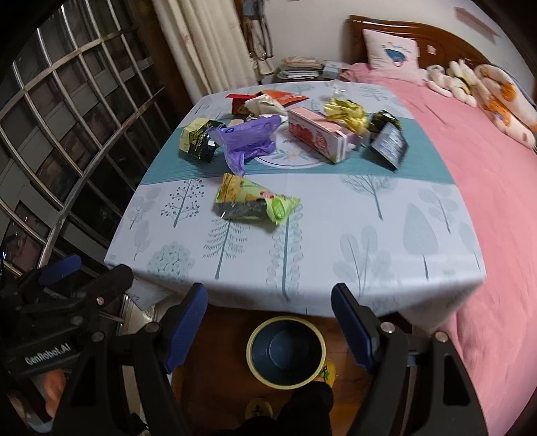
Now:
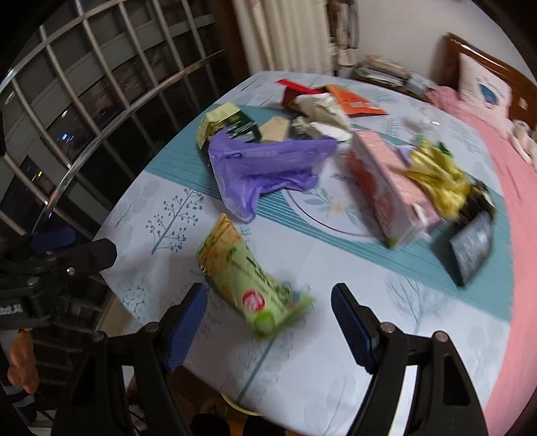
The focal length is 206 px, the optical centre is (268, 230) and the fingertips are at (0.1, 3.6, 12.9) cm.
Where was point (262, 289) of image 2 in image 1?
[269, 191]
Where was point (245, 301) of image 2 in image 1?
[262, 194]
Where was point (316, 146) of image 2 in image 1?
[269, 121]
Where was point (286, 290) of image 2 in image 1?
[282, 195]
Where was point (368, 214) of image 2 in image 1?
[313, 153]
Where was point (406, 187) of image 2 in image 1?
[328, 125]
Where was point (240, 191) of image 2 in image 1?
[232, 158]
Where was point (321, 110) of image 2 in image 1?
[263, 105]
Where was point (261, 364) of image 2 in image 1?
[286, 250]
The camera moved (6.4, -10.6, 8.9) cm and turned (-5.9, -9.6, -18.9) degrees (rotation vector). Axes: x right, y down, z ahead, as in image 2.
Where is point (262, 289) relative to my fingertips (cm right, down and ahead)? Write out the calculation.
In image 1: (269, 191)
Lens distortion: small
With the camera's turn undone = (269, 191) rotated by (5.9, 9.6, 18.9) degrees = (321, 176)
Shift in y = 176 - 289 = -113 px
Pixels from centre = 176 - 230 = -54 px
Depth = (focal length * move down - pixels from centre * move ahead) / shift = (206 * (-10.6) - (-54) * 8.9) / (-113) = (-2183.6 - (-480.6)) / (-113) = -1703 / (-113) = 15.1 cm
Right of the camera = (x - centre x) * depth / focal length = (262 - 268) * 15.1 / 206 = -0.4 cm
Down from the camera = (y - centre y) * depth / focal length = (289 - 230) * 15.1 / 206 = 4.3 cm
From the fingertips = (right, down, depth) - fingertips = (-0.4, 4.3, 15.1) - (0.1, 3.6, 12.9) = (-0.5, 0.7, 2.2) cm
If I closed now, would that point be between the fingertips? no
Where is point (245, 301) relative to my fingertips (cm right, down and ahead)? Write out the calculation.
In image 1: (262, 194)
Lens distortion: small
With the camera's turn undone = (262, 194) rotated by (5.9, 9.6, 18.9) degrees = (312, 177)
Shift in y = 177 - 301 = -124 px
Pixels from centre = 177 - 230 = -53 px
Depth = (focal length * move down - pixels from centre * move ahead) / shift = (206 * (-10.6) - (-53) * 8.9) / (-124) = (-2183.6 - (-471.7)) / (-124) = -1711.9 / (-124) = 13.8 cm
Right of the camera ≈ -1.6 cm
Down from the camera ≈ 5.0 cm
From the fingertips = (right, down, depth) - fingertips = (-1.6, 5.0, 13.8) - (0.1, 3.6, 12.9) = (-1.7, 1.4, 0.9) cm
If I closed now, would that point be between the fingertips? maybe
